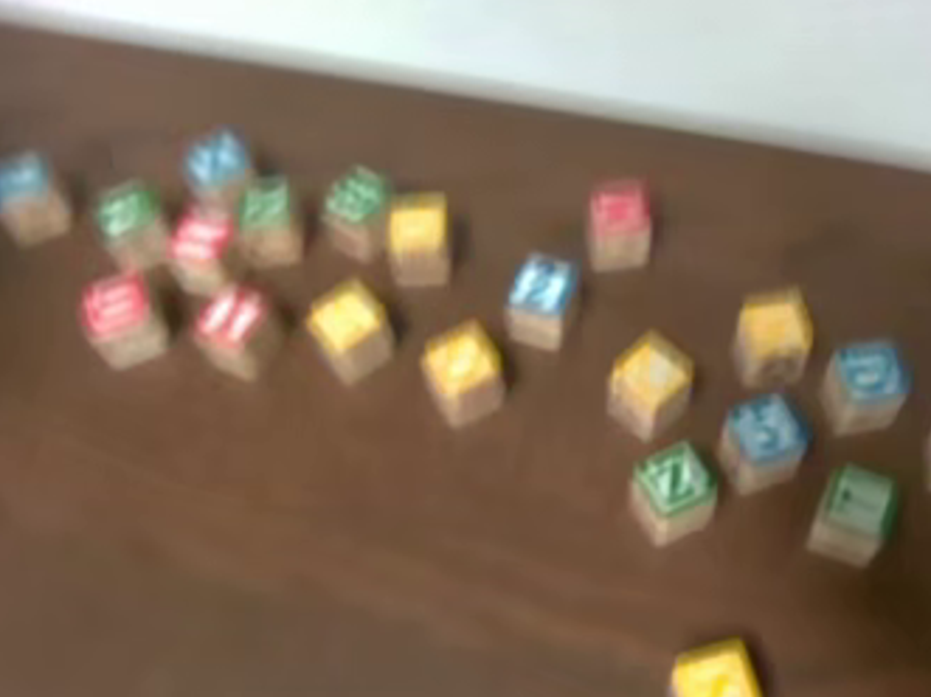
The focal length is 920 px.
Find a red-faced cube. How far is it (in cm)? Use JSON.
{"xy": [232, 333], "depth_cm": 47.0}
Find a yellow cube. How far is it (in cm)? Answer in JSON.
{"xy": [769, 349], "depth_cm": 46.4}
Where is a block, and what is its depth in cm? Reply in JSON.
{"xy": [713, 687], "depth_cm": 38.0}
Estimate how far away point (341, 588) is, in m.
0.43
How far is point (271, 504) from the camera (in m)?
0.46
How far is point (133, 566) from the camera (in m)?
0.44
